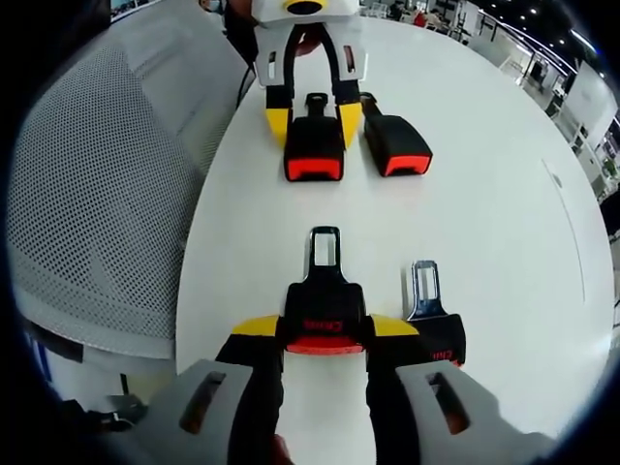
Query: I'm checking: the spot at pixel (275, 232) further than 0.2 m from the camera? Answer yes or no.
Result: No.
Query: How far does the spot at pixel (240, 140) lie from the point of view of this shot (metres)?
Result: Estimated at 0.209 m.
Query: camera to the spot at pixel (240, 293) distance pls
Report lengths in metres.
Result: It's about 0.139 m away.
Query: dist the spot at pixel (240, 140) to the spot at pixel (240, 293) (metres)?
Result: Roughly 0.168 m in a straight line.
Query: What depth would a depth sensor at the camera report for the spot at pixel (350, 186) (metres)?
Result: That's 0.177 m.
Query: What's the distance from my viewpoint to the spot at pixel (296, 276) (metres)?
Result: About 0.144 m from the camera.
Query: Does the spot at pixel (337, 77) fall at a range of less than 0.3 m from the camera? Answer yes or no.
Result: Yes.
